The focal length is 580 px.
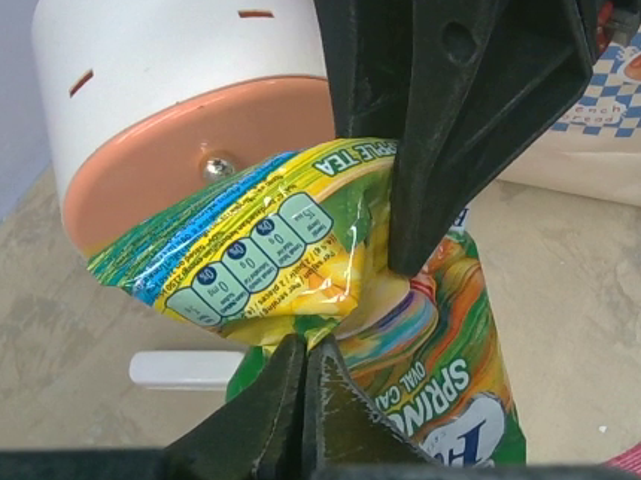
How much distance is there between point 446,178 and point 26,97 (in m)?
0.582

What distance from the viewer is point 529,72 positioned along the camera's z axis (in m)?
0.149

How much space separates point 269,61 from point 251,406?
275 millimetres

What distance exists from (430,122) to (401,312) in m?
0.061

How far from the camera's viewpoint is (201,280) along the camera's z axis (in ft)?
0.410

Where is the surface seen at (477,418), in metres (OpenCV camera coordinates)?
(0.054, 0.061, 0.195)

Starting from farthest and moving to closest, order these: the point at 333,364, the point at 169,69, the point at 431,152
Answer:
the point at 169,69 > the point at 431,152 > the point at 333,364

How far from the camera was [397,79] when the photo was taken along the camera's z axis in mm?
155

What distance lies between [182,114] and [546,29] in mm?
226

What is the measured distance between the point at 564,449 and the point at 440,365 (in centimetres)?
33.5

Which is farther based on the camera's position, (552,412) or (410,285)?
(552,412)

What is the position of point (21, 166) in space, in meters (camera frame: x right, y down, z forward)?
(-0.321, -0.079, 0.633)

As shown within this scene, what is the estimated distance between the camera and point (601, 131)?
43.3cm

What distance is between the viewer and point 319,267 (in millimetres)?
128

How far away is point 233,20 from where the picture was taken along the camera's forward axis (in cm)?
35.3

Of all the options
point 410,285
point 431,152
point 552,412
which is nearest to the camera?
point 431,152

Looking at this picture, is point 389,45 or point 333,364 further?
point 389,45

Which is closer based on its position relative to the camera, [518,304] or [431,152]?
[431,152]

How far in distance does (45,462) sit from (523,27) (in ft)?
0.468

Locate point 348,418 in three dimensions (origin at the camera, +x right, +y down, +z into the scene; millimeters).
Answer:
(4, 27, 88)

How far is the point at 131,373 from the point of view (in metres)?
0.492

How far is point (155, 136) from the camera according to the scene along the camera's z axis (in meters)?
0.326

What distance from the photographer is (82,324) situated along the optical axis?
559mm
